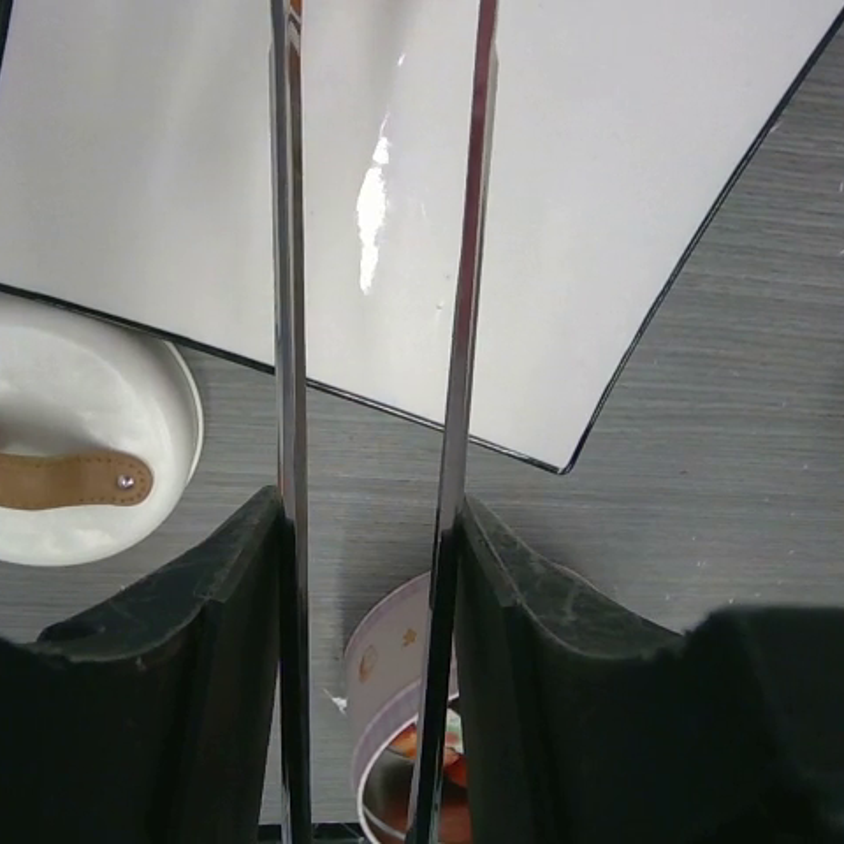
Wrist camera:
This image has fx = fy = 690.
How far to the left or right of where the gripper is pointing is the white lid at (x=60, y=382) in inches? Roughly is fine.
4in left
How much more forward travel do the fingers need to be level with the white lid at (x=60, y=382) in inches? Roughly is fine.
3in
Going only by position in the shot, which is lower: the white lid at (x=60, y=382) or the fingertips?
the fingertips
